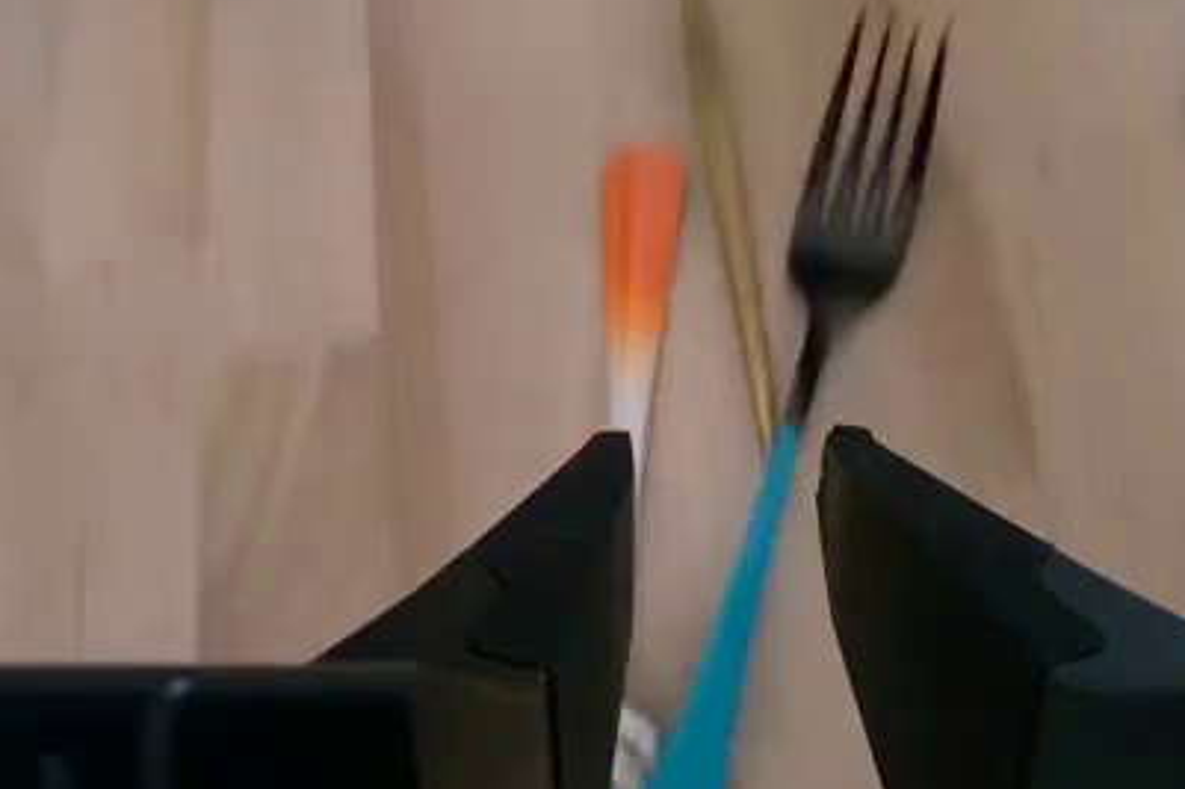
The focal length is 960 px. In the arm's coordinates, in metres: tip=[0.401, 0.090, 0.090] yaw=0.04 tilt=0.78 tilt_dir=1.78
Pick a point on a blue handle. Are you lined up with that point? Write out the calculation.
Blue handle: pixel (695, 763)
Going straight down, the gripper lands at: (770, 574)
Offset right in the picture ≈ -0.015 m
Offset up in the picture ≈ -0.035 m
Picture right, in the arm's axes = (cos(yaw), sin(yaw)) = (cos(0.04), sin(0.04)) = (0.999, 0.040)
Picture up, in the arm's axes = (-sin(yaw), cos(yaw)) = (-0.040, 0.999)
Move = offset right × picture right + offset up × picture up = -0.015 × (0.999, 0.040) + (-0.035) × (-0.040, 0.999) = (-0.014, -0.036) m
New position = tip + move = (0.401, 0.090) + (-0.014, -0.036) = (0.387, 0.054) m
Length of the move = √((-0.014)² + (-0.036)²) = 0.039 m
Lined up (within 0.02 m)? 0.039 ≥ 0.02, so no
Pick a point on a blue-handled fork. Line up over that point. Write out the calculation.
Blue-handled fork: pixel (861, 202)
Going straight down, the gripper lands at: (770, 574)
Offset right in the picture ≈ 0.025 m
Offset up in the picture ≈ 0.083 m
Picture right, in the arm's axes = (cos(yaw), sin(yaw)) = (cos(0.04), sin(0.04)) = (0.999, 0.040)
Picture up, in the arm's axes = (-sin(yaw), cos(yaw)) = (-0.040, 0.999)
Move = offset right × picture right + offset up × picture up = 0.025 × (0.999, 0.040) + 0.083 × (-0.040, 0.999) = (0.022, 0.084) m
New position = tip + move = (0.401, 0.090) + (0.022, 0.084) = (0.423, 0.174) m
Length of the move = √(0.022² + 0.084²) = 0.087 m
Lined up to begin with (within 0.02 m)? 0.087 ≥ 0.02, so no
